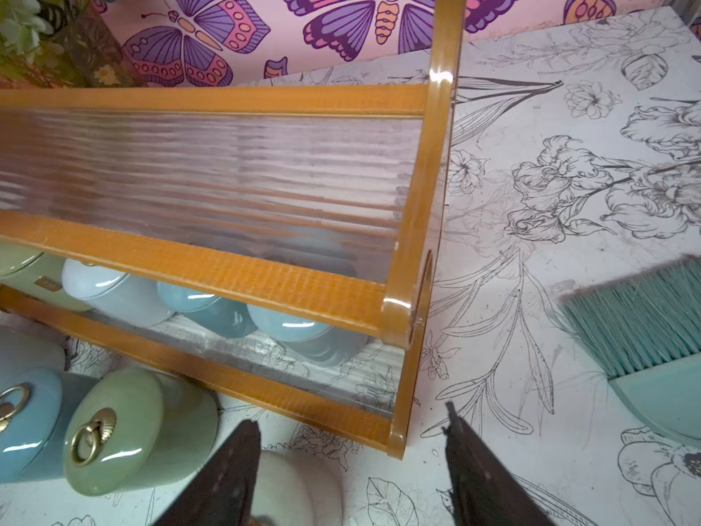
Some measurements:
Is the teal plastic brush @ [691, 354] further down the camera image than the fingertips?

No.

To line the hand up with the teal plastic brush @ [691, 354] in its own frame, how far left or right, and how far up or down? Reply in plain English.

Move 25.2 cm to the right and 6.8 cm down.

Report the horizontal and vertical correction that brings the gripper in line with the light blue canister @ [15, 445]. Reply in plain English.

23.4 cm to the left and 11.1 cm down.

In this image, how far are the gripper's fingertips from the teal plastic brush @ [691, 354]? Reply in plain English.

I'd put it at 28.4 cm.

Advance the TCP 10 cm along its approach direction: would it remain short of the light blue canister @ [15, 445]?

No

